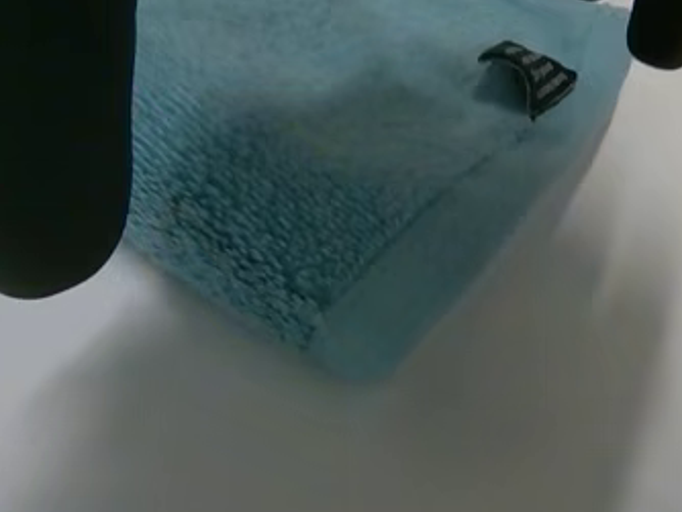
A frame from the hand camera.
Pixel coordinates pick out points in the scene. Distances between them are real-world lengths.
the point at [47, 433] ↔ the point at [544, 300] distance: 111 mm.
the point at [544, 300] z-depth: 190 mm.
the point at [568, 443] / the point at [329, 447] distance: 51 mm.
the point at [362, 453] camera range: 147 mm.
lens-to-point at [617, 227] distance: 222 mm.
the point at [546, 213]-the point at [568, 443] closer to camera: The point at [568, 443].
range to the point at [47, 433]: 135 mm.
